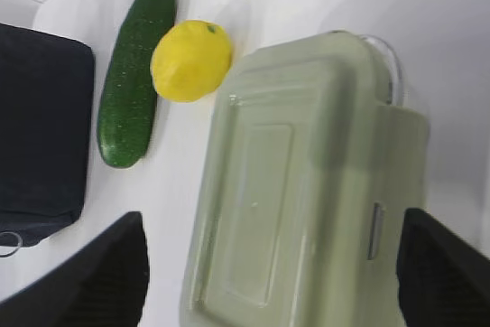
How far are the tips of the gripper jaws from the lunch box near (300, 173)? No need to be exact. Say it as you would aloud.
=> four centimetres
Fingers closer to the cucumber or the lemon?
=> the lemon
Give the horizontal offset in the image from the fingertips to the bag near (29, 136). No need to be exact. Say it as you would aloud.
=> left: twenty-four centimetres
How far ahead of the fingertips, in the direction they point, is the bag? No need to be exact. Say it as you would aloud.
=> thirty-two centimetres
